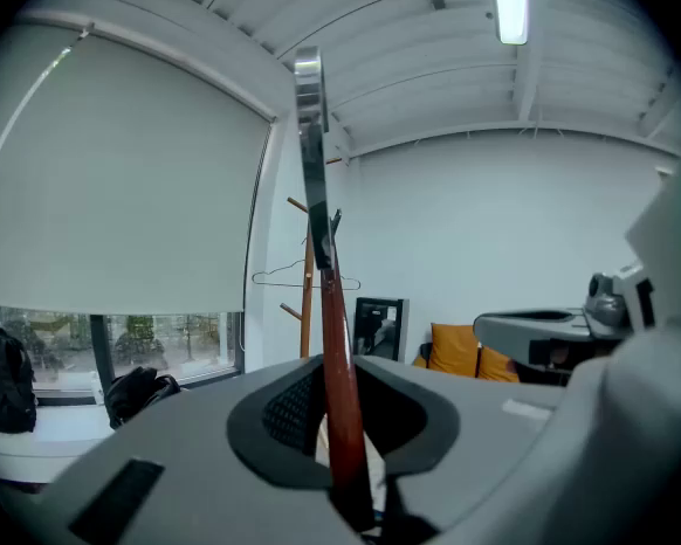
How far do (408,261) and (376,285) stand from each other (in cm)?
41.7

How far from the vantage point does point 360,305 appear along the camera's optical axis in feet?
4.839

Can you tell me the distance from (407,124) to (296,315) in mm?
2253

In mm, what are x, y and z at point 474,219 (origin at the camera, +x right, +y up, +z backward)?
(1239, 484, -1377)

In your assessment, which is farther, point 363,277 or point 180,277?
point 363,277

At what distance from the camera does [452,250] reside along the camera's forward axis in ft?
4.821

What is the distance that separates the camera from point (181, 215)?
787 mm

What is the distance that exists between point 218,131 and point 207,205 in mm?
579

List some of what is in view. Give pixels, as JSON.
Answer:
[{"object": "hanger", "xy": [336, 333]}]

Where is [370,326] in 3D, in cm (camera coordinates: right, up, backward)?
(24.7, -45.0, -141.6)

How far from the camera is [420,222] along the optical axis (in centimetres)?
164.1

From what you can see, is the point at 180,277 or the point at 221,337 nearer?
the point at 180,277

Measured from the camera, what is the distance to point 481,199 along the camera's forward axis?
134.1 cm

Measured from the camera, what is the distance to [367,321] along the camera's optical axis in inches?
56.25

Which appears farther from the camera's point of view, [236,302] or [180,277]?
[236,302]

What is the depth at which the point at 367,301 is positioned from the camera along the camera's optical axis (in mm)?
1451

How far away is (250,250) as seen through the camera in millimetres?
1193

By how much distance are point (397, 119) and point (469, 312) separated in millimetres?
2125
